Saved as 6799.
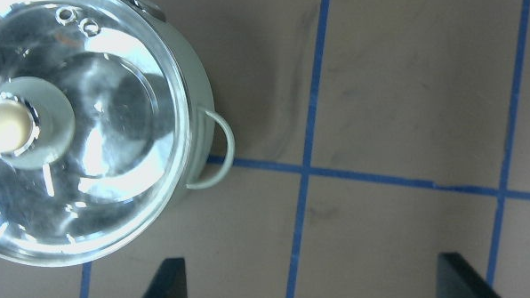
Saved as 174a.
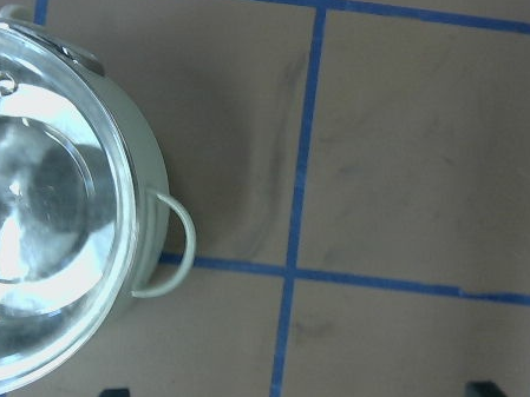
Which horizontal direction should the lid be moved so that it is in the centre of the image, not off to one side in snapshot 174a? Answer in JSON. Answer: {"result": "right"}
